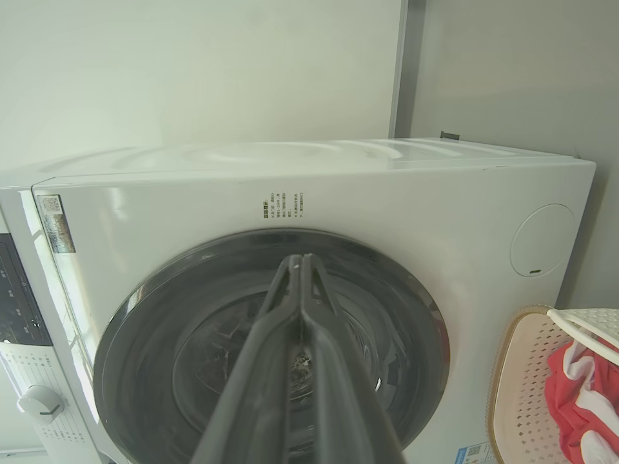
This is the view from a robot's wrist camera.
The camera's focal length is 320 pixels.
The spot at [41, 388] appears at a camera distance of 44 cm.
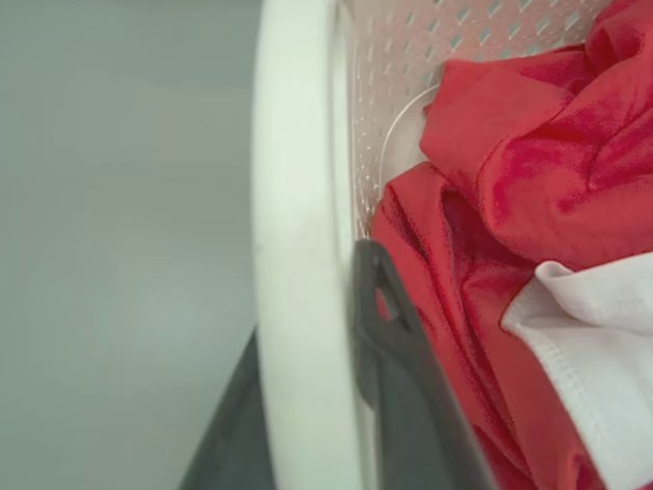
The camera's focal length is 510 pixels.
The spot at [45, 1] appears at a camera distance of 36 cm.
